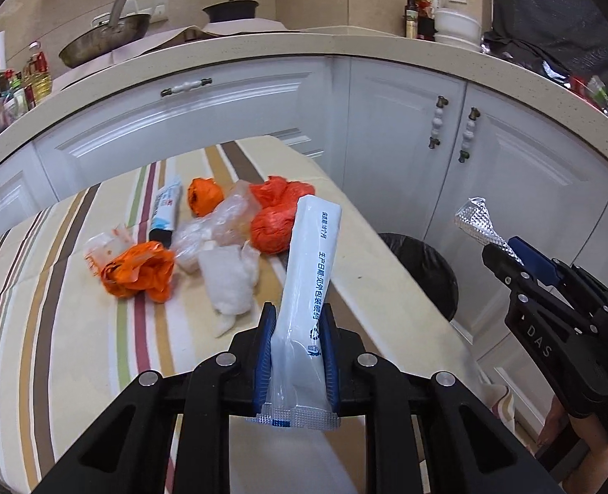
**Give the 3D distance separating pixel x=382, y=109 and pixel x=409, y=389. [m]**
0.644 m

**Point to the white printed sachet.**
x=308, y=271

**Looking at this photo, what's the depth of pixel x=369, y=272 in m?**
0.213 m

